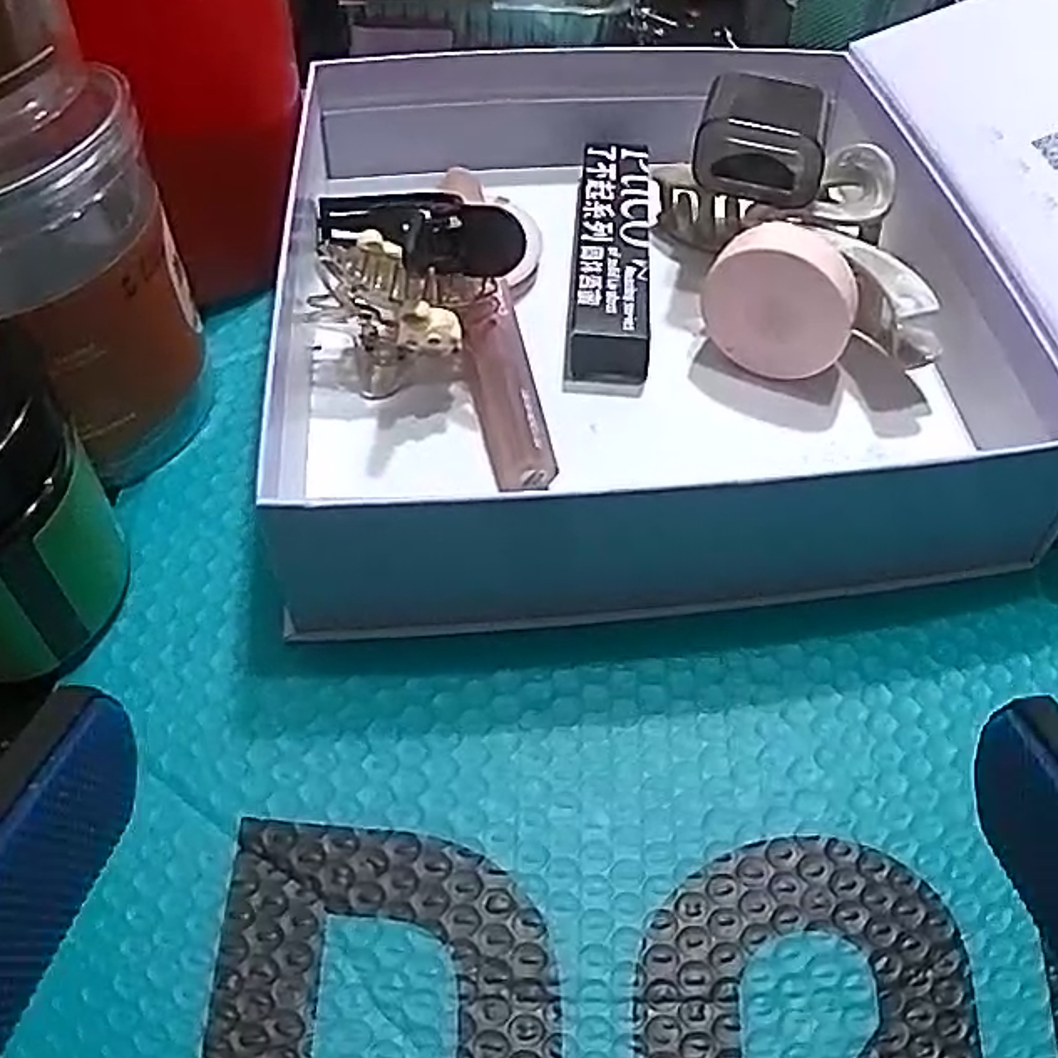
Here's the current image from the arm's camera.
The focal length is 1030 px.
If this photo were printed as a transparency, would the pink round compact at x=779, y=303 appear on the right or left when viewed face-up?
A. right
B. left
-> A
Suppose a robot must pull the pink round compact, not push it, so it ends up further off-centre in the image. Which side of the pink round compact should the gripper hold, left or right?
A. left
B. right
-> B
